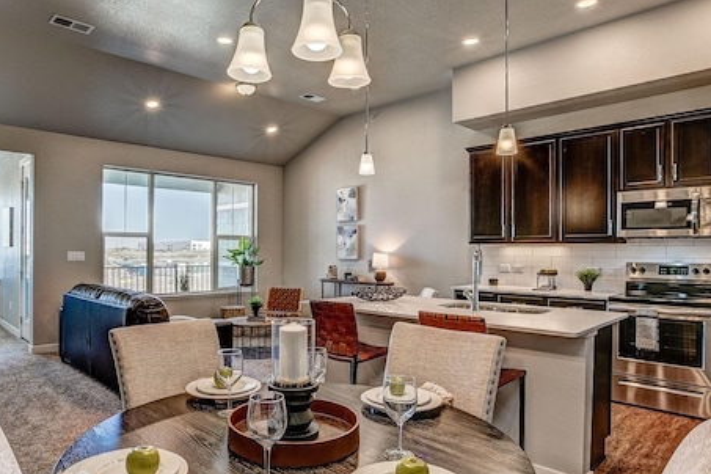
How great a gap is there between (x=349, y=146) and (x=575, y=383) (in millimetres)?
5447

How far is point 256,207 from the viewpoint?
27.3ft

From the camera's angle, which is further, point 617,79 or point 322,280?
point 322,280

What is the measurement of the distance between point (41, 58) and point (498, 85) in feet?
15.7

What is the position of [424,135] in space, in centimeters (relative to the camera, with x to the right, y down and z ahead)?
(87, -131, 652)

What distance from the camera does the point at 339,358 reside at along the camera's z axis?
10.3 ft

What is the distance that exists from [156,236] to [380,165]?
347 cm

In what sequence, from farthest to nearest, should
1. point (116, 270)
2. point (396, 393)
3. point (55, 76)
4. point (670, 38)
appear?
1. point (116, 270)
2. point (55, 76)
3. point (670, 38)
4. point (396, 393)

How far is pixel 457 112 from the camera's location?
545cm

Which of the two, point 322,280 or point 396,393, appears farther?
point 322,280

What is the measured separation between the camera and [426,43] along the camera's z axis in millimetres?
4847

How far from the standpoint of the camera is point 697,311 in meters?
4.02

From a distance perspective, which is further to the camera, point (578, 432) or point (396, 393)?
point (578, 432)

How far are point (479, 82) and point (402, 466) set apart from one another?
4.91 metres

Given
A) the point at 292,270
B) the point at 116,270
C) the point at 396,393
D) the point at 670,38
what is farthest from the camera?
the point at 292,270

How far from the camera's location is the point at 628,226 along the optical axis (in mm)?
4609

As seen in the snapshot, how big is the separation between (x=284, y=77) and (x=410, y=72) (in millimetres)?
1465

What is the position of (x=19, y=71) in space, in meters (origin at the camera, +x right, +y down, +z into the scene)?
(-3.60, -1.77, 4.99)

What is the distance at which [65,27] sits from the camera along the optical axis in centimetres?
442

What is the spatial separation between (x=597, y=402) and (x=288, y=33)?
3.84 meters

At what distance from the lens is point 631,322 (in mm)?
4327

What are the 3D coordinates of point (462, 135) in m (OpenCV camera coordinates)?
(1.28, -1.23, 6.17)

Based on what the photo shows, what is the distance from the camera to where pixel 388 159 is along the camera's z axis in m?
6.93
